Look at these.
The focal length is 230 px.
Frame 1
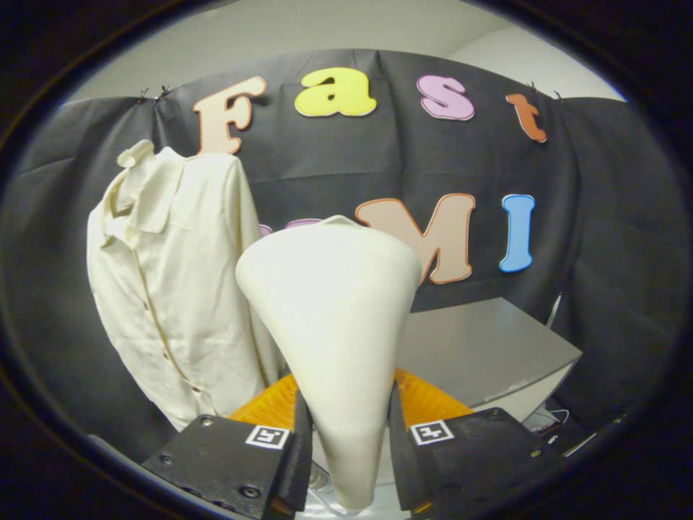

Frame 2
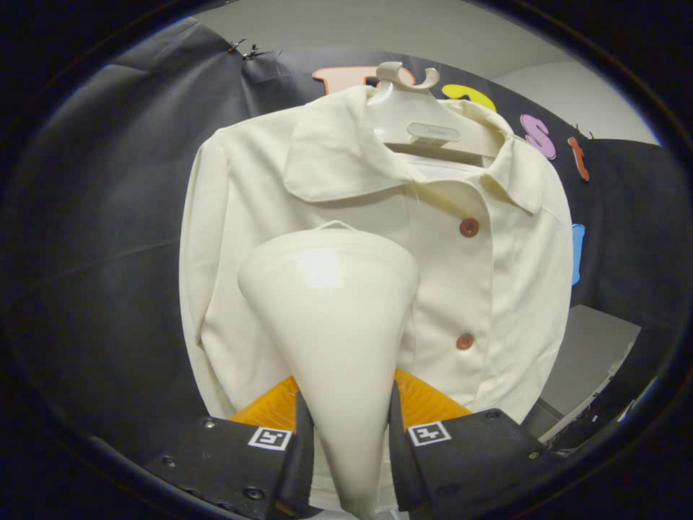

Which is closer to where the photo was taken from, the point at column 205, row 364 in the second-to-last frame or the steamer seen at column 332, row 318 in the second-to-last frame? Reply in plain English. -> Of the point at column 205, row 364 in the second-to-last frame and the steamer seen at column 332, row 318 in the second-to-last frame, the one in front from the camera's view is the steamer seen at column 332, row 318 in the second-to-last frame.
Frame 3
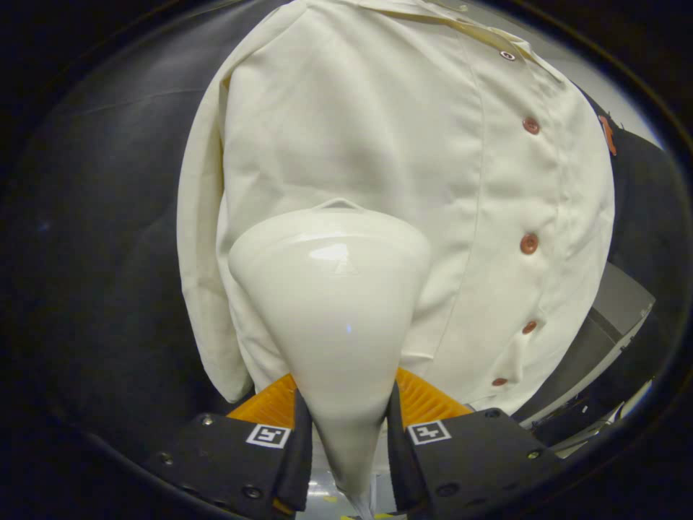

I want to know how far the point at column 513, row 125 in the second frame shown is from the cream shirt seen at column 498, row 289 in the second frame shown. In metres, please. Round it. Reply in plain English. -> The vector from the point at column 513, row 125 in the second frame shown to the cream shirt seen at column 498, row 289 in the second frame shown has a length of 0.83 metres.
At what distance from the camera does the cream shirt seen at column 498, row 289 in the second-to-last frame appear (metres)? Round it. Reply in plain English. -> The cream shirt seen at column 498, row 289 in the second-to-last frame sits 0.16 metres from the camera.
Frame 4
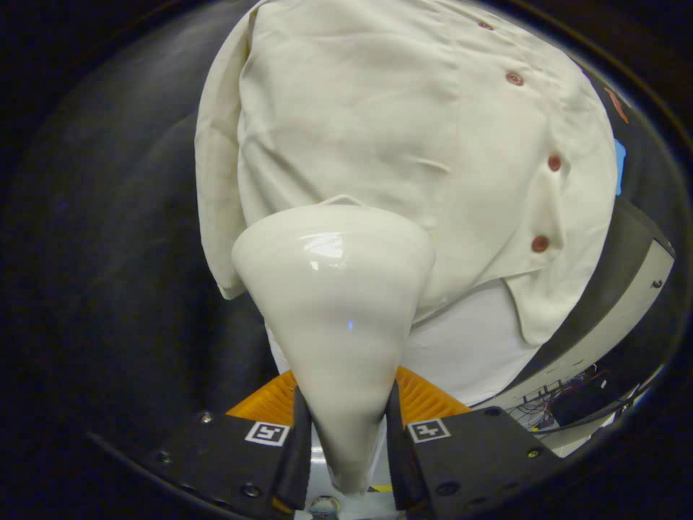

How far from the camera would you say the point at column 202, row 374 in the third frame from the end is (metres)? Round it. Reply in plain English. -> The camera sees the point at column 202, row 374 in the third frame from the end at a depth of 0.15 metres.
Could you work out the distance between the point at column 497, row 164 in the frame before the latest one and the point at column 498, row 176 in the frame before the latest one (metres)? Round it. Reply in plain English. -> The actual distance between the point at column 497, row 164 in the frame before the latest one and the point at column 498, row 176 in the frame before the latest one is close to 0.01 metres.
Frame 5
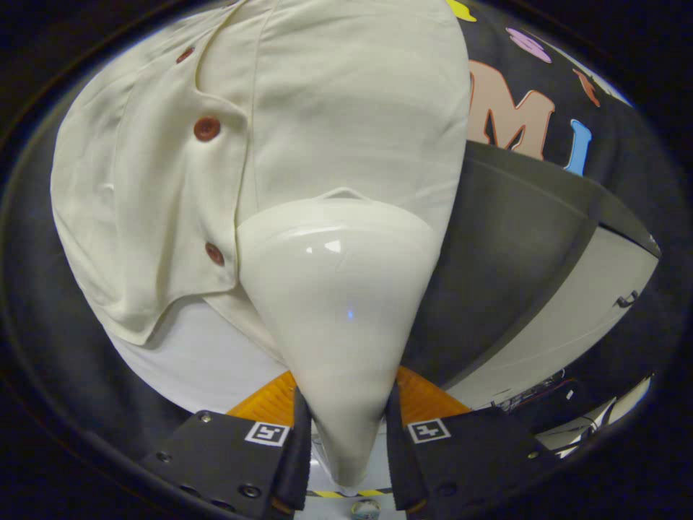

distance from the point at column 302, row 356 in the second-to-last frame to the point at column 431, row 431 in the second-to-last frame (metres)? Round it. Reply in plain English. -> The straight-line distance between the point at column 302, row 356 in the second-to-last frame and the point at column 431, row 431 in the second-to-last frame is 0.07 metres.
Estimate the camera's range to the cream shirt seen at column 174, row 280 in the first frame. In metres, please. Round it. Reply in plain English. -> The camera sees the cream shirt seen at column 174, row 280 in the first frame at a depth of 0.26 metres.
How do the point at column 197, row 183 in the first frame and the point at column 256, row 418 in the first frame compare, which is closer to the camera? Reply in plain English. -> Weighing the point at column 197, row 183 in the first frame against the point at column 256, row 418 in the first frame for camera distance, the nearer is the point at column 256, row 418 in the first frame.
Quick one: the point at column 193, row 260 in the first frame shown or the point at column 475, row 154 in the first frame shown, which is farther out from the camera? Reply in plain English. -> In terms of distance to the camera, between the point at column 475, row 154 in the first frame shown and the point at column 193, row 260 in the first frame shown the larger belongs to the point at column 475, row 154 in the first frame shown.
